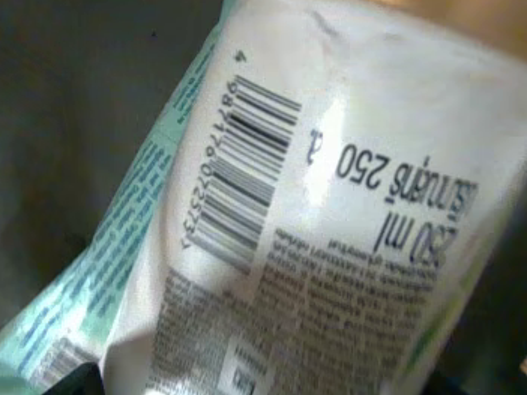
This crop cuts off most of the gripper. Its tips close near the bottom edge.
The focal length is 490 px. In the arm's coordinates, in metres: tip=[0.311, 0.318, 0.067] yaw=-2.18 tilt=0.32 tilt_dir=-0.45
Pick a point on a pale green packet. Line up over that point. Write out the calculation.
Pale green packet: pixel (51, 340)
Going straight down, the gripper lands at: (250, 388)
Error right in the picture ~ -0.049 m
Error up in the picture ~ 0.001 m
Picture right, in the arm's axes = (cos(yaw), sin(yaw)) = (cos(-2.18), sin(-2.18)) = (-0.572, -0.820)
Picture up, in the arm's axes = (-sin(yaw), cos(yaw)) = (0.820, -0.572)
Move = error right * picture right + error up * picture up = -0.049 * (-0.572, -0.820) + 0.001 * (0.820, -0.572) = (0.029, 0.040) m
Goal = tip + move = (0.311, 0.318) + (0.029, 0.040) = (0.340, 0.358) m
Distance to move = sqrt(0.029**2 + 0.040**2) = 0.049 m
Lined up already (within 0.02 m)? 0.049 >= 0.02, so no
